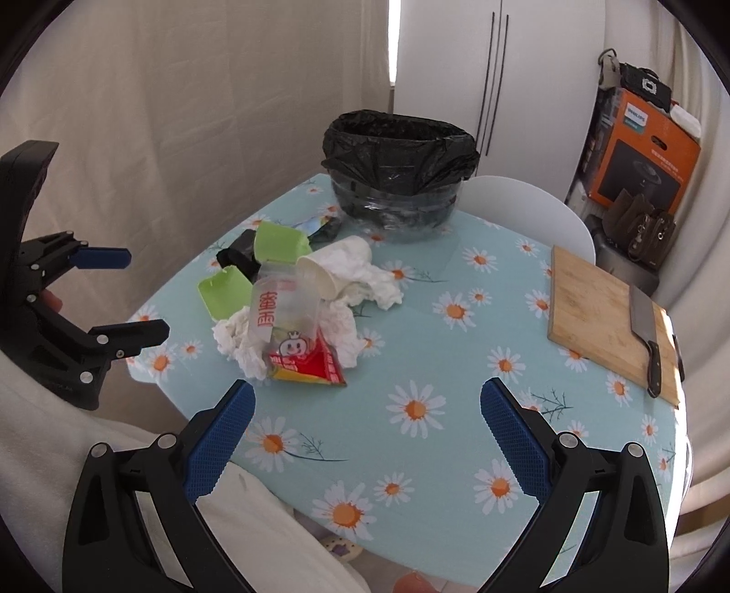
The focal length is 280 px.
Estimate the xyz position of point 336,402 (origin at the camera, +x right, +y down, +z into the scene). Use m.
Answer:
(-0.030, 0.108, 0.292)

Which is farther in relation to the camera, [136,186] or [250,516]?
[136,186]

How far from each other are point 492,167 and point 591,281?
3.481 ft

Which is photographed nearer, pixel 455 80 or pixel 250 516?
pixel 250 516

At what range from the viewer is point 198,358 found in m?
0.32

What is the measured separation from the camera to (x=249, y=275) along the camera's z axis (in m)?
0.39

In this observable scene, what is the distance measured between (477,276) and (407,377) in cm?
21.8

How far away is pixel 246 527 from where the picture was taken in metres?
0.18

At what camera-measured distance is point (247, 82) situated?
1.739ft

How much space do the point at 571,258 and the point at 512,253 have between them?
0.14 meters

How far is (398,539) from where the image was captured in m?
0.19

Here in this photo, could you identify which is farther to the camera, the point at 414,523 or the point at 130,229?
the point at 130,229

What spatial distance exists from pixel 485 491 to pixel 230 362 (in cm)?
33.0

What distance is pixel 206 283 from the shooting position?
36.9 cm

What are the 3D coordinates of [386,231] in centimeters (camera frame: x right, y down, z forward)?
(3.6, -11.7, 44.8)

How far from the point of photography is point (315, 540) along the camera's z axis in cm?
18.8

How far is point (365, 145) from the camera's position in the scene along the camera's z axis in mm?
338

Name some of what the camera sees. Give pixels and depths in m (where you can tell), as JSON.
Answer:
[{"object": "red wrapper", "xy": [314, 364], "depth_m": 0.301}, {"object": "wooden cutting board", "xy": [606, 314]}, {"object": "white chair", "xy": [524, 209], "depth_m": 0.555}, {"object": "black bag", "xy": [396, 173], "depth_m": 0.356}, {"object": "white paper cup", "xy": [338, 268], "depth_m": 0.333}, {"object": "cleaver", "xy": [647, 333]}]
